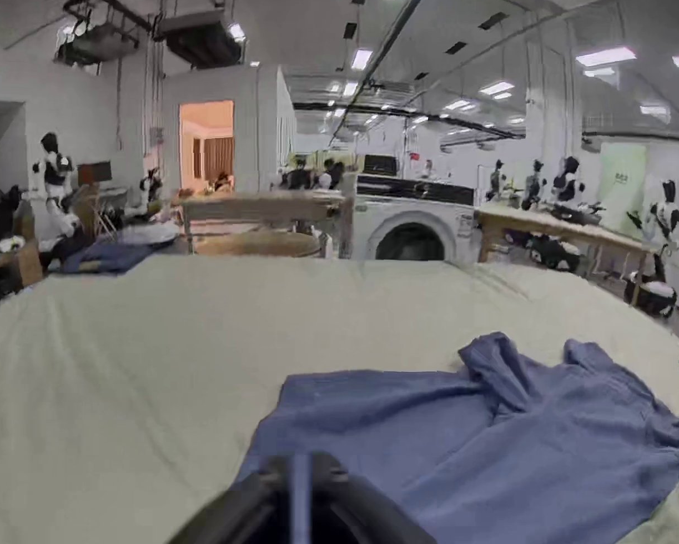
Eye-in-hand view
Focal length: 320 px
How much more distant than point 523,519 is point 395,335 (centimeters)?
=> ~34 centimeters.
Compared with point 205,375, is point 126,208 farther from the camera? (yes/no)
=> Yes.
how far is it point 126,208 to point 523,519
Answer in centimeters.
=> ~406 centimeters.
